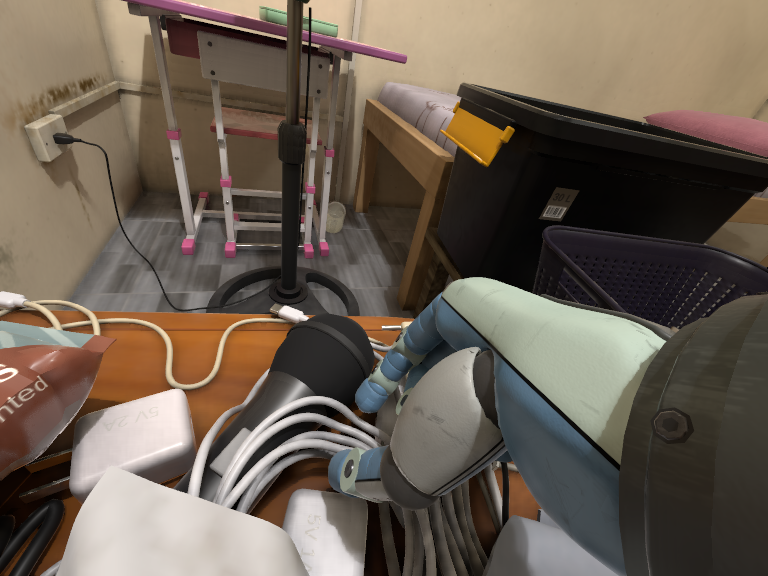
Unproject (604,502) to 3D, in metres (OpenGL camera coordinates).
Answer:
(0.031, -0.030, -0.046)

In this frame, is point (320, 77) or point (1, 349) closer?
point (1, 349)

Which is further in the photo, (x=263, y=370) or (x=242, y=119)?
(x=242, y=119)

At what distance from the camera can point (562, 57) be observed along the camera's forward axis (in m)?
1.405

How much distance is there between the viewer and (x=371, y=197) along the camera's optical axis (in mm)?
1560

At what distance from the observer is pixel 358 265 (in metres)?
1.148

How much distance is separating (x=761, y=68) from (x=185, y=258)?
2.899m

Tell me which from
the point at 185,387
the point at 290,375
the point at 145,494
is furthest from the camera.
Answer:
the point at 185,387

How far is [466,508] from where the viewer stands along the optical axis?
0.520ft

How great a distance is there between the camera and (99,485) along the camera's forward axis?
3.91 inches

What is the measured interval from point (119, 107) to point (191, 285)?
2.323ft

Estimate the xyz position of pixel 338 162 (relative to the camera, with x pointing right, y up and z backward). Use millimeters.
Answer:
(-196, 540, -1407)

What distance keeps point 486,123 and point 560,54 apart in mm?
1319

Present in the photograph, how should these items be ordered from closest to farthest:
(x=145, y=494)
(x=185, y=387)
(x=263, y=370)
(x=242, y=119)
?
(x=145, y=494), (x=185, y=387), (x=263, y=370), (x=242, y=119)

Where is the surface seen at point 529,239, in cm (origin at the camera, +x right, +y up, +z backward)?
(22.8, 7.6, -51.3)

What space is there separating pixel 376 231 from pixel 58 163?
37.63 inches

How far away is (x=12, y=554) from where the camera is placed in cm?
12.0

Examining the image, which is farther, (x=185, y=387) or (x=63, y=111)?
(x=63, y=111)

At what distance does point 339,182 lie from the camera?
4.782 ft

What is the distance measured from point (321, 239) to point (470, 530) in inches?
43.54

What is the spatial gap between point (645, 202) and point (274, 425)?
1.997 feet

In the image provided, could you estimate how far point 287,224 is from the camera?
28.45 inches

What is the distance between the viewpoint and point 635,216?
0.518 meters
